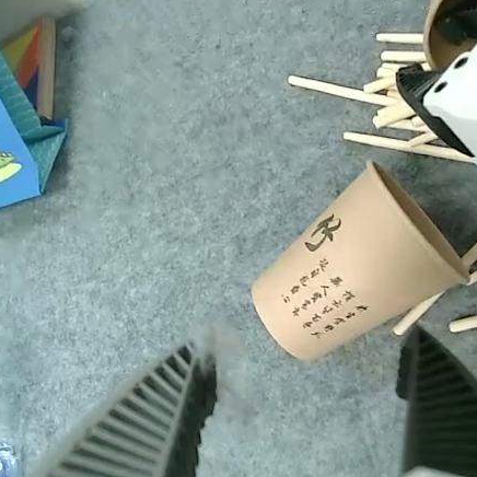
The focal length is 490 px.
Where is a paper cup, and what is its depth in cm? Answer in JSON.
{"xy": [372, 258], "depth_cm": 21.3}
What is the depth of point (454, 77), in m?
0.164
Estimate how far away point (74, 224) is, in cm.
40.9
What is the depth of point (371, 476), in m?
0.256
